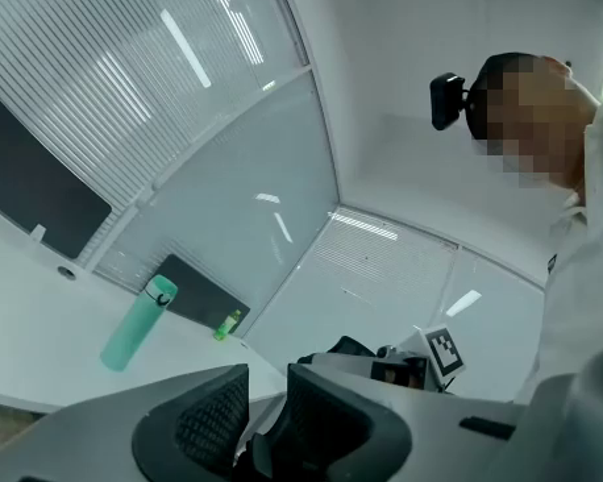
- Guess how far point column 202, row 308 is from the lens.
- 99.7 cm from the camera.
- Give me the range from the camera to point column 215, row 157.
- It's 85.0 cm away.
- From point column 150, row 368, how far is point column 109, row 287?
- About 42.9 cm apart.
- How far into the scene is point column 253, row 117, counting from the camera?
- It's 95.2 cm away.
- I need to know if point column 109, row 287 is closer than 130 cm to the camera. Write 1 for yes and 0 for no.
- 1
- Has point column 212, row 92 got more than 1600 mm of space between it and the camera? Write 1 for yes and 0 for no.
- 0
